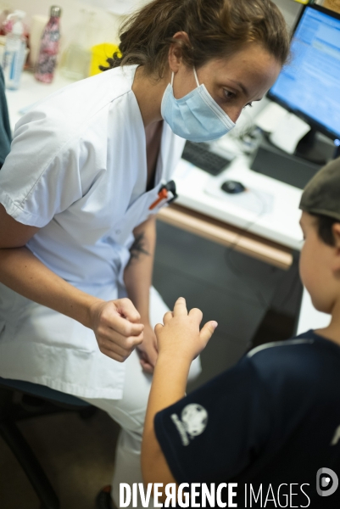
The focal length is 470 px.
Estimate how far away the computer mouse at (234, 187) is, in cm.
149.8
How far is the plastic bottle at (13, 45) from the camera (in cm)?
154.3
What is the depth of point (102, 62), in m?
1.626
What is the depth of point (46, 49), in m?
1.645
